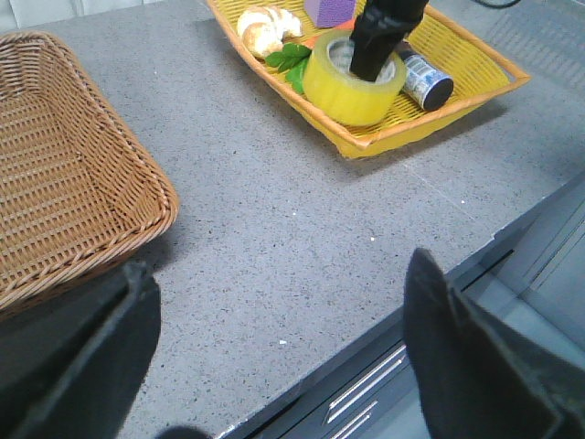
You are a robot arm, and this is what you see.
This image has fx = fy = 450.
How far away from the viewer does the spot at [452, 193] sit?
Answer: 48.5 cm
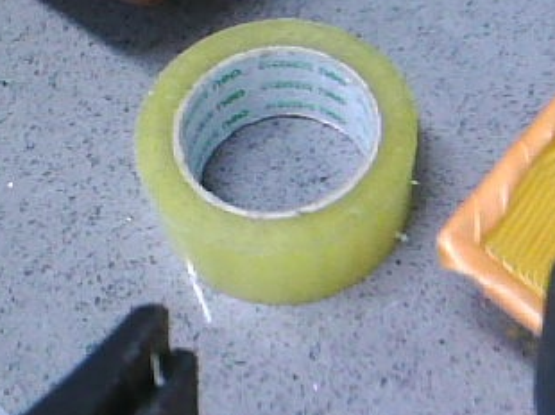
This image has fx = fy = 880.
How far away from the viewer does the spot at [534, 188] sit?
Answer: 31.0 cm
